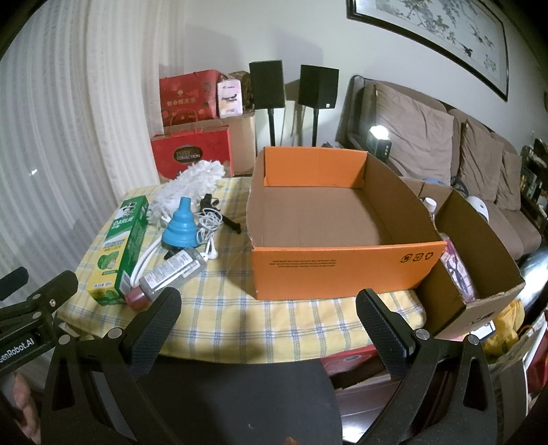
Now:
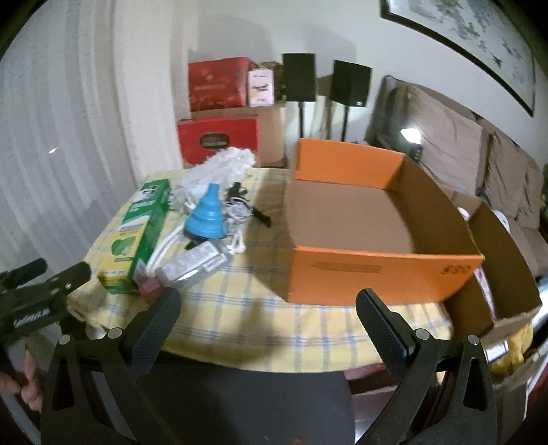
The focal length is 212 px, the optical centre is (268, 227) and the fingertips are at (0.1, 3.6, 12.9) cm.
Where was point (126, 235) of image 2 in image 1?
[110, 250]
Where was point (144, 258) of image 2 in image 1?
[127, 270]
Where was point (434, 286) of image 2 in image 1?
[400, 274]
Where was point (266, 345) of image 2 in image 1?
[241, 340]
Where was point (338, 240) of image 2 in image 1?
[304, 240]
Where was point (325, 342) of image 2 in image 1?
[295, 333]
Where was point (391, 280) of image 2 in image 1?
[354, 272]
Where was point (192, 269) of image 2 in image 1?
[171, 277]
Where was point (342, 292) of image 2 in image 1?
[305, 286]
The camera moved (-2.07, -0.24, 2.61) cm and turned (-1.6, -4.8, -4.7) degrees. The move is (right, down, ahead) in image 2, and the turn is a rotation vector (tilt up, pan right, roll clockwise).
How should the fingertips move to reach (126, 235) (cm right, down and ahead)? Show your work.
Same point in image 1: (110, 250)
Lens distortion: too large to triangulate
Estimated depth ~ 25.1 cm
Right of the camera ~ -20.1 cm
Down from the camera ~ 1.1 cm
From the fingertips = (right, down, depth) - fingertips = (-20.1, 1.1, 25.1) - (0.1, 3.6, 12.9) = (-20.2, -2.5, 12.2) cm
Between the fingers? no
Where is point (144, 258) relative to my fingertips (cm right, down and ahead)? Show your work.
Same point in image 1: (127, 270)
Lens distortion: too large to triangulate
Estimated depth ~ 24.8 cm
Right of the camera ~ -16.8 cm
Down from the camera ~ 4.2 cm
From the fingertips = (right, down, depth) - fingertips = (-16.8, 4.2, 24.8) - (0.1, 3.6, 12.9) = (-16.9, 0.6, 11.9) cm
Between the fingers? no
